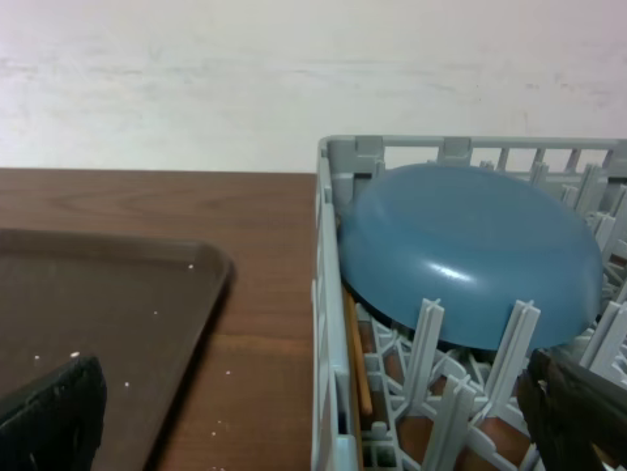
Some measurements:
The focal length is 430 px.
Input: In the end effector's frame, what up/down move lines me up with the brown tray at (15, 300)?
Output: Down by 13.3 cm.
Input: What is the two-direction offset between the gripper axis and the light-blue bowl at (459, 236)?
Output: Right by 9.9 cm; down by 4.6 cm.
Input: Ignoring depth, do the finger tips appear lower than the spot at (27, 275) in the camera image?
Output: Yes.
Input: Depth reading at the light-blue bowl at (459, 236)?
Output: 27.8 cm.
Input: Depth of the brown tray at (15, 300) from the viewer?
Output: 36.5 cm.
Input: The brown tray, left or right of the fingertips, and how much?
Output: Left by 25.4 cm.
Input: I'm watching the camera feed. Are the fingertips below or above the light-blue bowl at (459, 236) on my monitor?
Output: Below.
